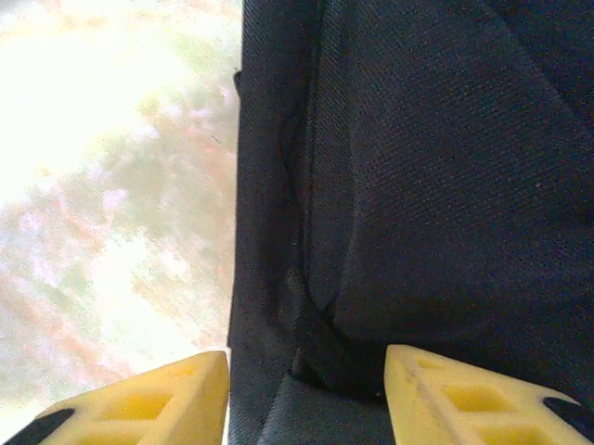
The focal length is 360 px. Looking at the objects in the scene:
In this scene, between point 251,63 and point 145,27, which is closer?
point 251,63

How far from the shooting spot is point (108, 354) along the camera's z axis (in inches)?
7.78

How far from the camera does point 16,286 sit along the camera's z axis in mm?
203

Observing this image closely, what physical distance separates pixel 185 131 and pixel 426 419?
18.1cm

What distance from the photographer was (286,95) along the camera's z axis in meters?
0.128

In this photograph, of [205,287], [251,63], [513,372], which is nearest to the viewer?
[513,372]

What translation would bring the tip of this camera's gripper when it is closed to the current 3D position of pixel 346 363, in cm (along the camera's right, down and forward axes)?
(1.2, 0.3, 0.9)

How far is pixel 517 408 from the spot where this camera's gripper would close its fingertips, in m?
0.048

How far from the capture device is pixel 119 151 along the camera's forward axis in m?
0.201

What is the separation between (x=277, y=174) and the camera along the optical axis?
5.26 inches

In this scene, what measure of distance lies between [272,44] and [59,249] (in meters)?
0.166

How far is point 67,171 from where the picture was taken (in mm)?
203

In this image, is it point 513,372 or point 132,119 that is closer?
point 513,372

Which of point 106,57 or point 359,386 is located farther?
point 106,57

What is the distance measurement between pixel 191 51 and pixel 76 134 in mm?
81

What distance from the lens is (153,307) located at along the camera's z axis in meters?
0.196

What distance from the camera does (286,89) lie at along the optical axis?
12.7 centimetres

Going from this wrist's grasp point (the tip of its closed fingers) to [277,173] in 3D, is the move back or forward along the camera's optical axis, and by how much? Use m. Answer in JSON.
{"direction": "forward", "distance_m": 0.041}

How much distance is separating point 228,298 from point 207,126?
3.70 inches

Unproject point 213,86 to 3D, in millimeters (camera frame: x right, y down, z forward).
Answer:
(-47, -75, 197)

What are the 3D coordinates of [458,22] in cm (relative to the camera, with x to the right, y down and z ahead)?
(4.1, -5.1, 9.2)

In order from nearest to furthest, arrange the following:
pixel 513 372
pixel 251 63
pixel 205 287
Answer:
pixel 513 372, pixel 251 63, pixel 205 287

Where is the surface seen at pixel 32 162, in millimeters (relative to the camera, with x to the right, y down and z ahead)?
(-153, -35, 205)

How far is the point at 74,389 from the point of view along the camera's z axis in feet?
0.656

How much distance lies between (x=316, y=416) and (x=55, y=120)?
0.211 metres

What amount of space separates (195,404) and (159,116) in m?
0.172

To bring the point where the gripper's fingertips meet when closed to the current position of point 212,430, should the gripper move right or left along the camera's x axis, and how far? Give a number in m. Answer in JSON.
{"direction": "left", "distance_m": 0.020}
